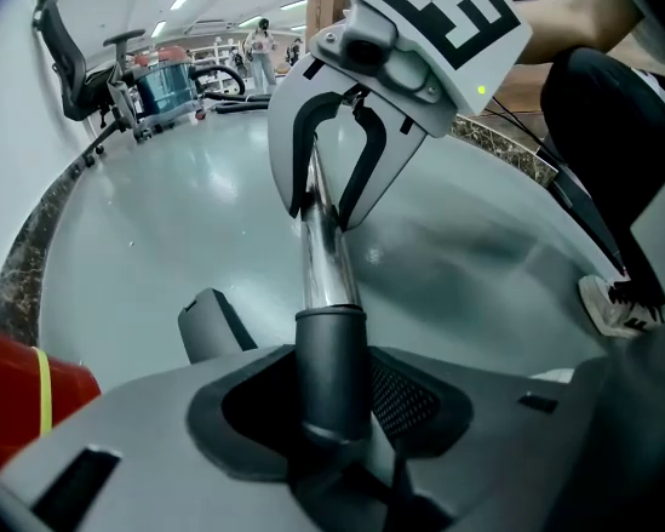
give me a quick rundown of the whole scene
A white and black two-jaw gripper is at the upper end of a shiny metal tube that rises from a dark sleeve on a grey piece of equipment. The floor is smooth and grey-green, with an office chair and a vacuum-like canister with a hose at the back left. Someone in dark trousers and white sneakers is on the right, and another person stands in the background.
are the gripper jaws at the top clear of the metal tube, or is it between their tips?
The top of the metal tube is between the tips of the jaws.
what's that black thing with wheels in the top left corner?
It's an office chair with armrests and a wheeled base.
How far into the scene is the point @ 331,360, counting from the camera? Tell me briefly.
That's 8.0 cm.
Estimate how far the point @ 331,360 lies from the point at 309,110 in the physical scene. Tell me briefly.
I'd say 15.1 cm.
